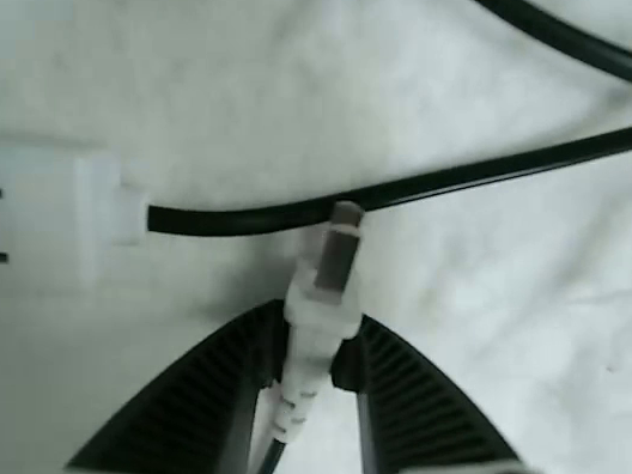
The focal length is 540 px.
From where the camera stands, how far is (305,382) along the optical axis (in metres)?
0.12

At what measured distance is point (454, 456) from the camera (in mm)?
85

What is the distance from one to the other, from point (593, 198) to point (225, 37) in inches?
3.33

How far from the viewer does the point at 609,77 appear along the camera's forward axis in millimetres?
108

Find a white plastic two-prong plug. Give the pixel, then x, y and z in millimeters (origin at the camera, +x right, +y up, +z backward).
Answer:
(322, 286), at (1, -10, -112)

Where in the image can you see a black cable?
(417,183)

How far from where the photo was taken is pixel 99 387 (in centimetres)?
13.0

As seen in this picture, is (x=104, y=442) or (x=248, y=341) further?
(x=248, y=341)

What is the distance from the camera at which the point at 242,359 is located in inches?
4.24

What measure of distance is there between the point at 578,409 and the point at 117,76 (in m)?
0.13

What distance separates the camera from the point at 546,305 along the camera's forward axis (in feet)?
0.40

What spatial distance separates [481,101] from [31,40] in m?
0.09

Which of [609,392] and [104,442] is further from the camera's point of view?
[609,392]

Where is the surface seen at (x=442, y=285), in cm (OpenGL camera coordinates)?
(2.9, -1.1, -12.2)

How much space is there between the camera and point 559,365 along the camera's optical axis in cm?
12.5

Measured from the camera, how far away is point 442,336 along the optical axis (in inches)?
4.90

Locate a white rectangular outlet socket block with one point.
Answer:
(23,216)

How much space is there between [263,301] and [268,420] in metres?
0.03

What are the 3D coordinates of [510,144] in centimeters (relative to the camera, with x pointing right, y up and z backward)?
(4.1, 2.0, -11.3)
